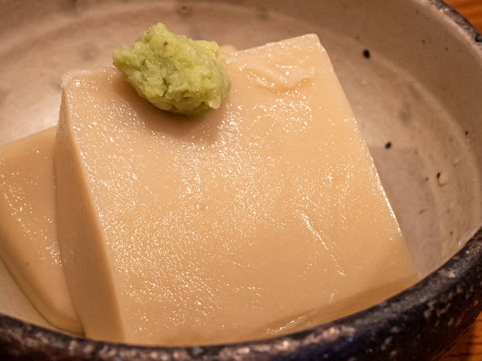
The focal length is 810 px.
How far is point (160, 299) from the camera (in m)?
0.116
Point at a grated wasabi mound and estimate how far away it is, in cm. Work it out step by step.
Location: (174, 71)
Opposite edges: (116, 48), (226, 93)
Apparent size = √((226 - 116)² + (93 - 48)²) = 119 px
Real size ≈ 1.8 cm
Distance = focal length · real size / apparent size = 810 · 1.8 / 119 = 12.3 cm
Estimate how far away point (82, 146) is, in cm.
12.5
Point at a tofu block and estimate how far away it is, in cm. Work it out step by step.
Location: (221, 206)
Opposite edges: (57, 209), (388, 204)
Apparent size = √((388 - 57)² + (209 - 204)²) = 331 px
Real size ≈ 5.1 cm
Distance = focal length · real size / apparent size = 810 · 5.1 / 331 = 12.5 cm
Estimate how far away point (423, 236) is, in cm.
13.8
